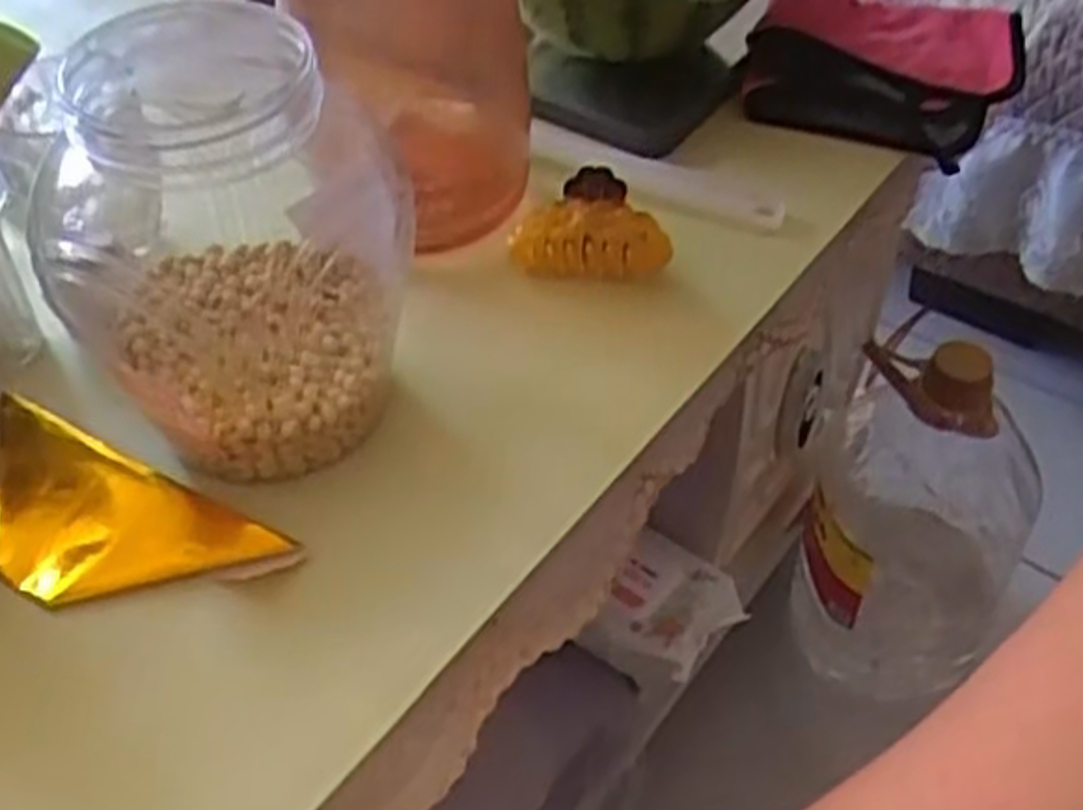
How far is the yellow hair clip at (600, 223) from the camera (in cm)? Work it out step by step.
Edges: (509, 244), (672, 244)
True span ≈ 8.7 cm
Span in the image = 672 - 509 = 163 px
Focal length ≈ 1170 px
Depth = focal length × true span / span in the image = 1170 × 8.7 / 163 = 62.4 cm
